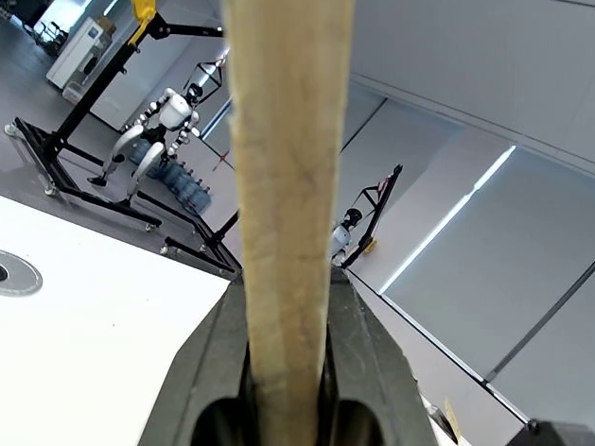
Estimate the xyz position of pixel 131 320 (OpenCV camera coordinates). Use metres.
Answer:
(-0.178, 0.106, 0.304)

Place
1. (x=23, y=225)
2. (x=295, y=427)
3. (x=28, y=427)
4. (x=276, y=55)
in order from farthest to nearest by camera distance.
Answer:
(x=23, y=225), (x=28, y=427), (x=295, y=427), (x=276, y=55)

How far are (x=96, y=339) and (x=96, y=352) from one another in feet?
0.051

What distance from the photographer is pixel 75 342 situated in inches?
9.18

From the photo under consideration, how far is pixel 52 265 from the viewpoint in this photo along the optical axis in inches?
11.45

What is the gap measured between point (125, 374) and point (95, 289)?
110mm

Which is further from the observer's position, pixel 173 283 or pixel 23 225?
pixel 173 283

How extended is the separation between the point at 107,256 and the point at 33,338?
6.94 inches

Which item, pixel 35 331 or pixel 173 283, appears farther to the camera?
pixel 173 283

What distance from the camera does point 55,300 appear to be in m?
0.255

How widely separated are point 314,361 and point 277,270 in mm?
21

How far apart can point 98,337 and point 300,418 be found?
276 millimetres

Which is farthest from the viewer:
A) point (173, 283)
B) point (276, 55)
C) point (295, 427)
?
point (173, 283)

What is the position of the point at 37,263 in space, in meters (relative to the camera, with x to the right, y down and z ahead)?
(-0.255, 0.039, 0.278)

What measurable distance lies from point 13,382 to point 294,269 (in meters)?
0.241

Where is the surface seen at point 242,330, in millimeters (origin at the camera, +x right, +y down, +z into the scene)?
(-12, 23, 61)

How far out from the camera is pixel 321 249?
48 mm

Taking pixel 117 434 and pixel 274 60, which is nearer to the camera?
pixel 274 60

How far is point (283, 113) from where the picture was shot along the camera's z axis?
40 mm

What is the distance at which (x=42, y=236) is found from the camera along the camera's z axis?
0.314m

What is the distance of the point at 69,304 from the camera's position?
262mm

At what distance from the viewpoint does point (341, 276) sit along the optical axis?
0.075 m

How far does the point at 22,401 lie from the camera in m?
0.169
